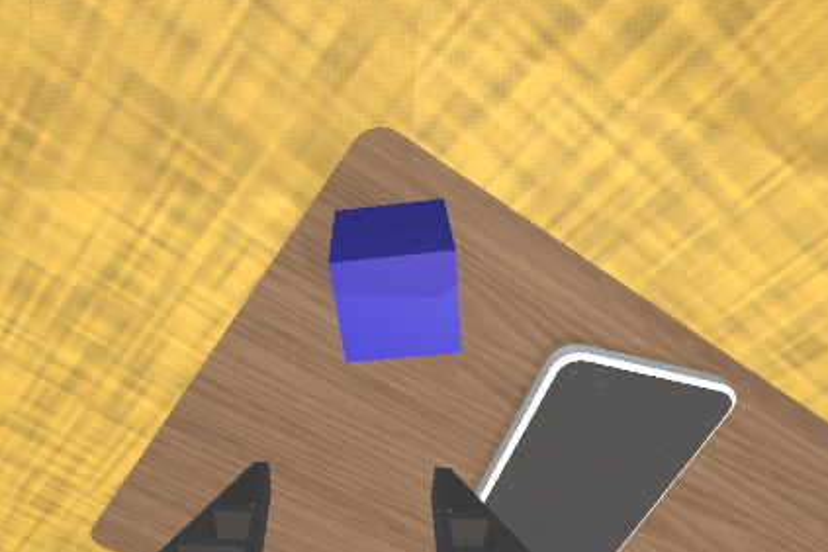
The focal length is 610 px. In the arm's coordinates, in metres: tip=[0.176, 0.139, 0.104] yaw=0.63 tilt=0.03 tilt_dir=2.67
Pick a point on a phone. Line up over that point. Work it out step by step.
Phone: pixel (598, 455)
Where the gripper would land: (357, 338)
Gap right in the image ≈ 0.092 m
Gap up in the image ≈ -0.068 m
Image right, in the arm's axes = (cos(yaw), sin(yaw)) = (cos(0.63), sin(0.63)) = (0.808, 0.589)
Image up, in the arm's axes = (-sin(yaw), cos(yaw)) = (-0.589, 0.808)
Move = gap right · image right + gap up · image up = 0.092 · (0.808, 0.589) + (-0.068) · (-0.589, 0.808) = (0.114, -0.001) m
New position = tip + move = (0.176, 0.139) + (0.114, -0.001) = (0.290, 0.138) m
Distance to move = √(0.114² + (-0.001)²) = 0.114 m
Lined up already (within 0.02 m)? 0.114 ≥ 0.02, so no
